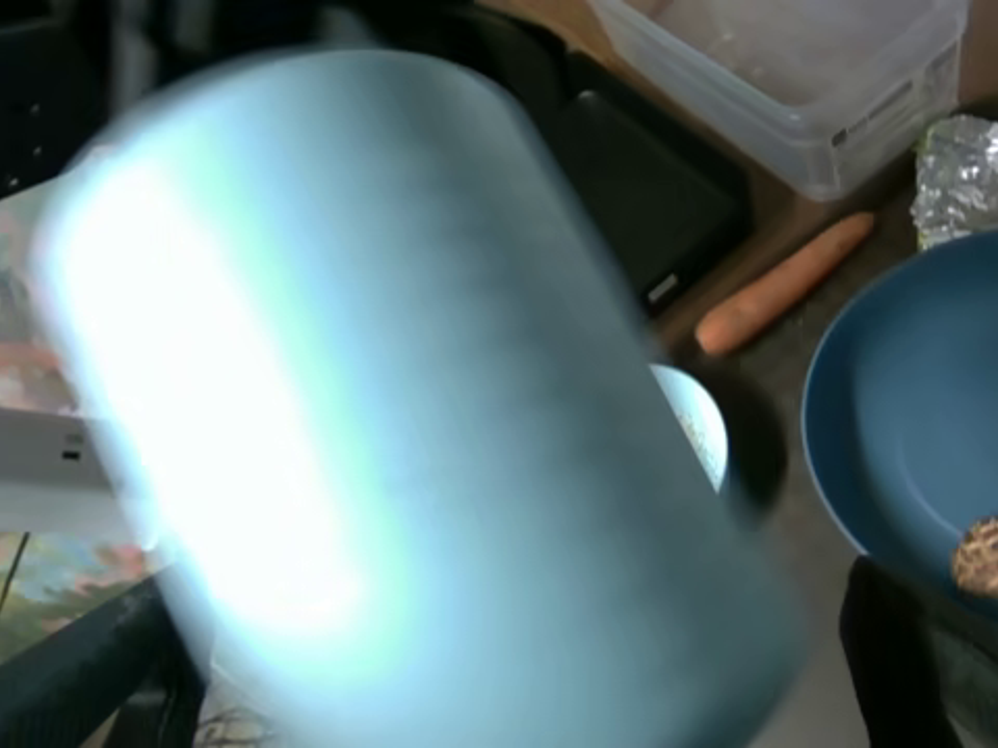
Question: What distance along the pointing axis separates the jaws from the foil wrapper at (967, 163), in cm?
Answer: 34.2

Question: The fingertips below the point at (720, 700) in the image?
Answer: no

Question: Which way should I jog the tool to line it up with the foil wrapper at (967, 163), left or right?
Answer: right

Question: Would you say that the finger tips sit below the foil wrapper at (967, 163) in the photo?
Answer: yes

